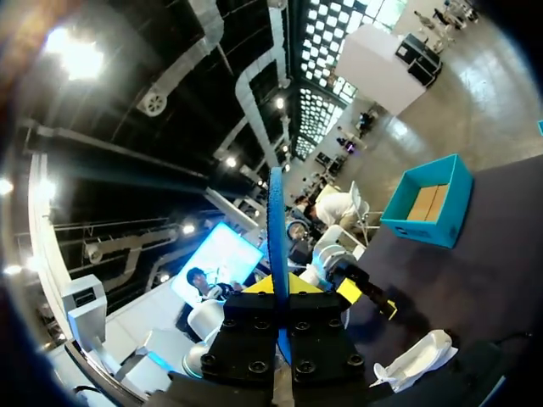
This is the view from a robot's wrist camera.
### In three-dimensional space, how far apart are the point at 383,319 and the point at 418,278 (m)? Number only.
0.19

### what's the real distance the point at 169,130 to the point at 204,196
I need it in m. Number only.
3.12

### What is the depth value of the point at 169,130 (m)? Number only.
4.37

### Give the range difference of the point at 388,271 relative to the point at 383,319. I need it in m. Number only.
0.16

### Depth difference? the point at 267,63 vs. the point at 418,278. I need it in m. Number only.
4.52

### Range to the point at 248,183 (m)? Number only.
8.20

### Quick one: depth of the point at 204,196 (m)? Number only.
6.78

